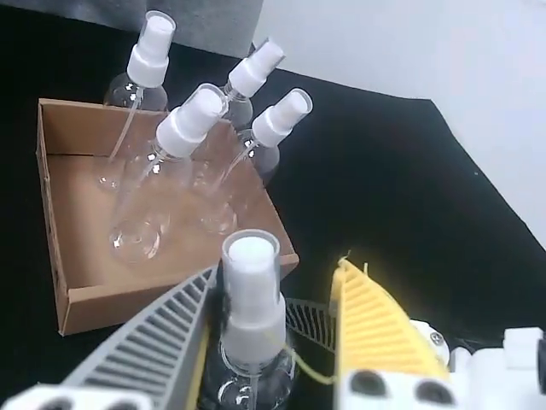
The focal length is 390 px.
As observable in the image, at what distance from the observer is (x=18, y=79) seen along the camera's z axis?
34.6cm

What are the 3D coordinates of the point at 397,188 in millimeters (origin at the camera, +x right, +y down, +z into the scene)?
(175, -14, 510)

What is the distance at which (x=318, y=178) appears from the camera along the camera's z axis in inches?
17.75

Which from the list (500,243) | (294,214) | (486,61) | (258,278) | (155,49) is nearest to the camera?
(258,278)

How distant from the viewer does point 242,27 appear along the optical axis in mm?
535

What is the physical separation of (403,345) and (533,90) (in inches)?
26.65

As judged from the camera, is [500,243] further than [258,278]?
Yes

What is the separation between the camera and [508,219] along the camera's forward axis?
59.4 cm

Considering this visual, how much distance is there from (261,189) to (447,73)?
57.5 centimetres

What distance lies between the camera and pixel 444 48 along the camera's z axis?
706mm

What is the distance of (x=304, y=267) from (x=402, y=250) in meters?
0.138

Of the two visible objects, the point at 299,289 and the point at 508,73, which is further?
the point at 508,73

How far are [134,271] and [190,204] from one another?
0.083 m

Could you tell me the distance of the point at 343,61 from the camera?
2.503 feet

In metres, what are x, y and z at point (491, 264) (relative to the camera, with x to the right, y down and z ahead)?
(0.288, 0.082, 0.493)

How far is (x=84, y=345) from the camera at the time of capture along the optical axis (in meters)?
0.239

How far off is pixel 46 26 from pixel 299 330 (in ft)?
1.339

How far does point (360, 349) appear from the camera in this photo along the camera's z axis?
0.285ft

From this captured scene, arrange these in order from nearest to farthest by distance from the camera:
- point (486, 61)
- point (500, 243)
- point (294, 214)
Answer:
point (294, 214)
point (500, 243)
point (486, 61)

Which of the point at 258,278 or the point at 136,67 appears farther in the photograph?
the point at 136,67

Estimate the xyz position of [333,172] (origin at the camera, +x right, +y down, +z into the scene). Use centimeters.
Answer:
(8.5, -3.3, 47.1)

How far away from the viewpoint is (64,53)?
39.2cm

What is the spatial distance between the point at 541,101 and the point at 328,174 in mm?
393
